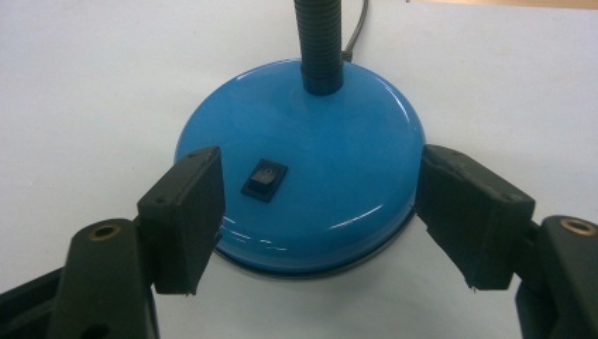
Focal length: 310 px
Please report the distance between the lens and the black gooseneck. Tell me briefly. 6.1 inches or so.
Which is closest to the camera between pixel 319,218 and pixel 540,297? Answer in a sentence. Pixel 540,297 is in front.
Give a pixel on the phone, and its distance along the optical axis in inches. The camera can't see the phone from here.
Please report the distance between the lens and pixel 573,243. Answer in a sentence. Pixel 573,243 sits about 2.4 inches away.
